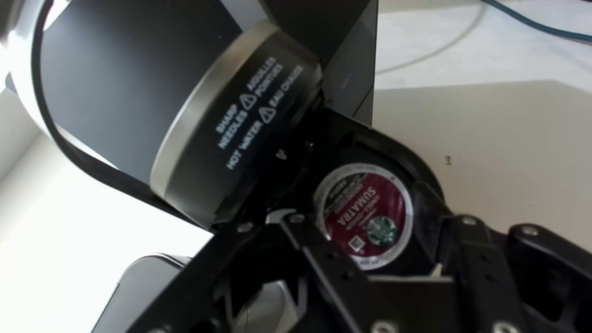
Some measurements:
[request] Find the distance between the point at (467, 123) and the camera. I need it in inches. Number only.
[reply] 20.9
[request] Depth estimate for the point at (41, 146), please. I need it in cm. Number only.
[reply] 69.9
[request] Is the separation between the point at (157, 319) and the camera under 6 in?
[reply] Yes.
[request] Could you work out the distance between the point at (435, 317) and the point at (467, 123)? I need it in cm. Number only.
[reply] 51.4
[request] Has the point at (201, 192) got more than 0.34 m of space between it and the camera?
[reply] No.
